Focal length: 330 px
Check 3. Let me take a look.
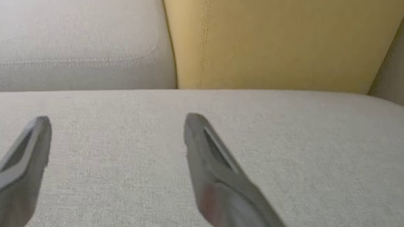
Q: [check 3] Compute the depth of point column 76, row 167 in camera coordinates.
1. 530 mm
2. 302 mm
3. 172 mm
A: 2
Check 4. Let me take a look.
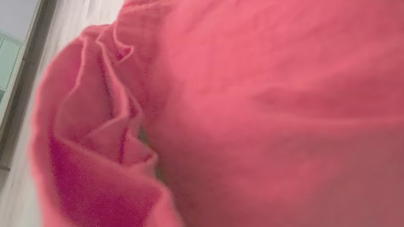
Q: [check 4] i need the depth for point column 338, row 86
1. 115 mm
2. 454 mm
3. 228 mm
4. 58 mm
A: 1
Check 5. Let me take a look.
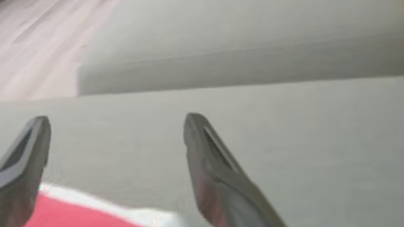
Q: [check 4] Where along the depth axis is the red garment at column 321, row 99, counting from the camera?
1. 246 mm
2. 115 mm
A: 2
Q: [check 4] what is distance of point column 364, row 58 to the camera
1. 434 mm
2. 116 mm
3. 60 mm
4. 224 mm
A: 2
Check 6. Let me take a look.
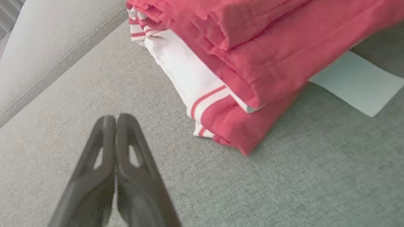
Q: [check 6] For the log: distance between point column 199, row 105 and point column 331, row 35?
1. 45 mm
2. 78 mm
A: 2
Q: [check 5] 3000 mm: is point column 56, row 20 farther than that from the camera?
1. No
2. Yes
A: 1
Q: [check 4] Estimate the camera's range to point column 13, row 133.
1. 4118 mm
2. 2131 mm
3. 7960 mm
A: 2
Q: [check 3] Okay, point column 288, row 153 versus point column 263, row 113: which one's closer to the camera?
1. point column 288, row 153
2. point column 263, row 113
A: 1
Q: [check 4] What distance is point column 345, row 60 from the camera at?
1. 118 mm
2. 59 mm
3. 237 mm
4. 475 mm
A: 1
